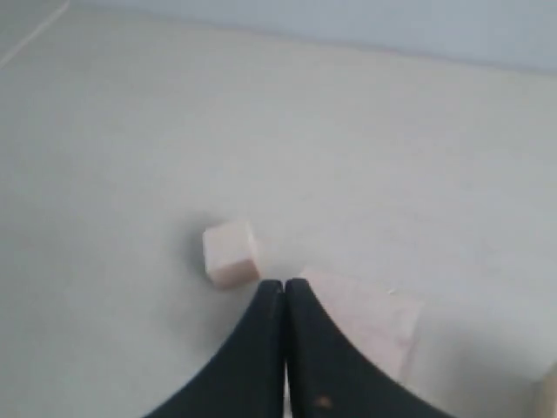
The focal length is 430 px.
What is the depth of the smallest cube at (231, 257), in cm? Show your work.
Real span ~ 5.7 cm
Edge pixels: (223, 223), (238, 286)
Span in the image = sqrt((238 - 223)**2 + (286 - 223)**2) = 65 px
Distance = focal length * real span / span in the image = 430 * 5.7 / 65 = 37.7 cm
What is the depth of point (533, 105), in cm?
42.4
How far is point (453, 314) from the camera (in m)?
0.326
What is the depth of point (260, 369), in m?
0.075
